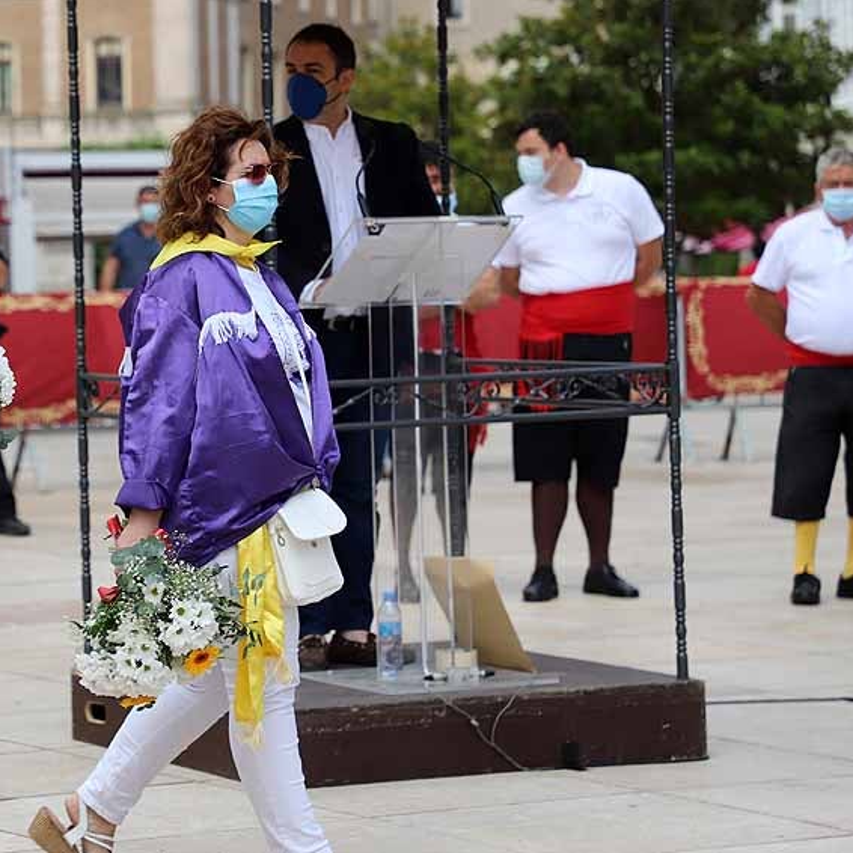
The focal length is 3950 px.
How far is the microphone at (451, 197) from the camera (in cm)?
1317.8
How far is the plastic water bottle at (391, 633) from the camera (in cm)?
1203.4
